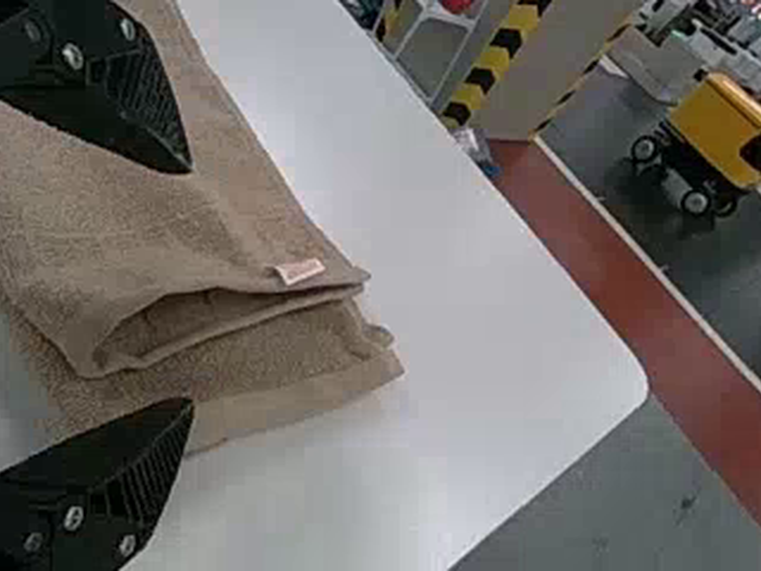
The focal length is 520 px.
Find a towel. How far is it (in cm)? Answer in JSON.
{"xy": [129, 255], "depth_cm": 24.7}
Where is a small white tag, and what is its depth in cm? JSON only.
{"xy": [293, 272], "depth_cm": 25.6}
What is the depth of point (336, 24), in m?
0.584
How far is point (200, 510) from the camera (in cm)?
21.0
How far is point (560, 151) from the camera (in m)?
3.296
